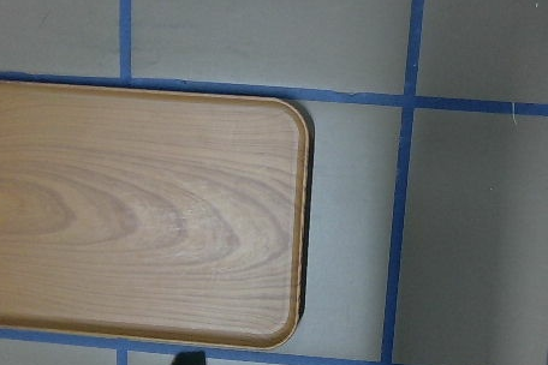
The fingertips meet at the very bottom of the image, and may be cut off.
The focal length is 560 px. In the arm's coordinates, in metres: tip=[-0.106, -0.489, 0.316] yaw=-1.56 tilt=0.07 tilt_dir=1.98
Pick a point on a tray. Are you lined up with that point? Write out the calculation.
Tray: at (125, 211)
Going straight down, the gripper lands at: (367, 179)
Offset right in the image ≈ -0.215 m
Offset up in the image ≈ -0.028 m
Image right, in the arm's axes = (cos(yaw), sin(yaw)) = (cos(-1.56), sin(-1.56)) = (0.011, -1.000)
Image up, in the arm's axes = (-sin(yaw), cos(yaw)) = (1.000, 0.011)
Move = offset right · image right + offset up · image up = -0.215 · (0.011, -1.000) + (-0.028) · (1.000, 0.011) = (-0.030, 0.215) m
Goal = tip + move = (-0.106, -0.489) + (-0.030, 0.215) = (-0.136, -0.274) m
Length of the move = √((-0.030)² + 0.215²) = 0.217 m
Lined up (within 0.02 m)? 0.217 ≥ 0.02, so no
